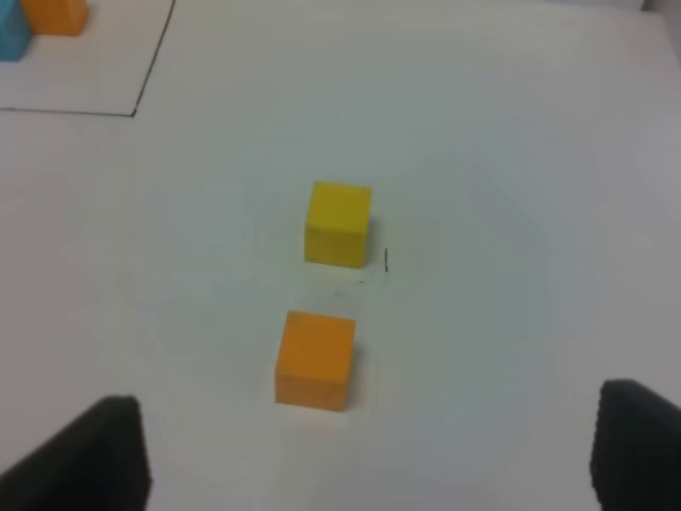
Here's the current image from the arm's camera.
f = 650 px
The object referred to as the yellow cube near 338,224 is roughly 57 millimetres long.
Side to side, the width of the orange cube near 315,360 is about 42 millimetres.
Between the yellow cube near 338,224 and the orange cube near 315,360, the one that comes first in depth is the orange cube.
